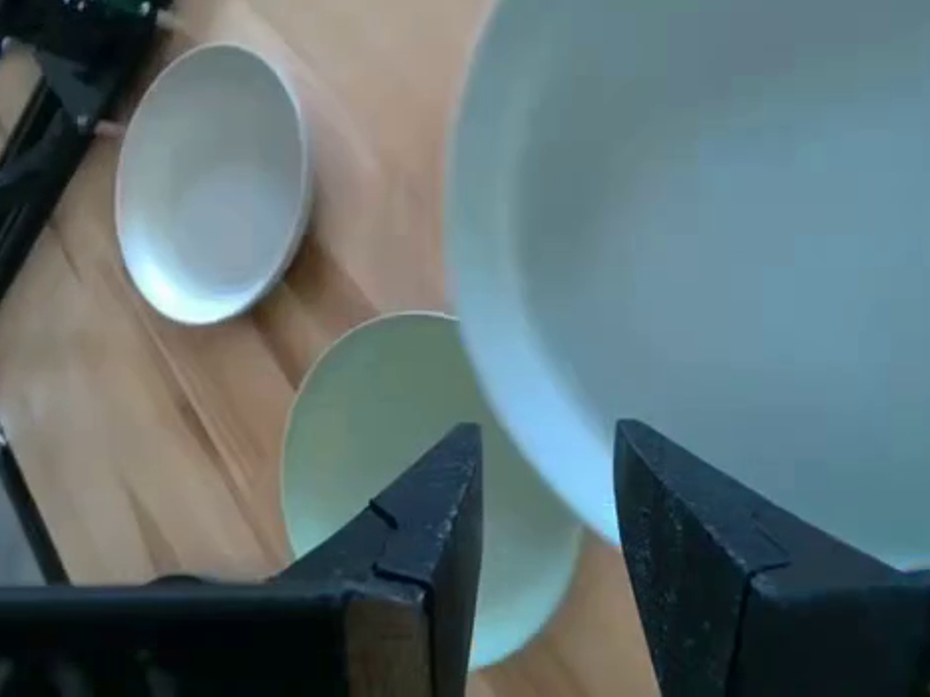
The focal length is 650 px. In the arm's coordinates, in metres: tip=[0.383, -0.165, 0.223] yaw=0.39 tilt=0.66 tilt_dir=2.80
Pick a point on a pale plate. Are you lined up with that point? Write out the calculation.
Pale plate: pixel (389, 391)
Spot straight below the gripper: (752, 406)
Gap right in the image ~ -0.201 m
Gap up in the image ~ 0.006 m
Image right, in the arm's axes = (cos(yaw), sin(yaw)) = (cos(0.39), sin(0.39)) = (0.925, 0.380)
Image up, in the arm's axes = (-sin(yaw), cos(yaw)) = (-0.380, 0.925)
Move = gap right * image right + gap up * image up = -0.201 * (0.925, 0.380) + 0.006 * (-0.380, 0.925) = (-0.188, -0.071) m
Target = tip + move = (0.383, -0.165) + (-0.188, -0.071) = (0.195, -0.236) m
Length of the move = sqrt((-0.188)**2 + (-0.071)**2) = 0.201 m
Lined up (within 0.02 m)? 0.201 >= 0.02, so no
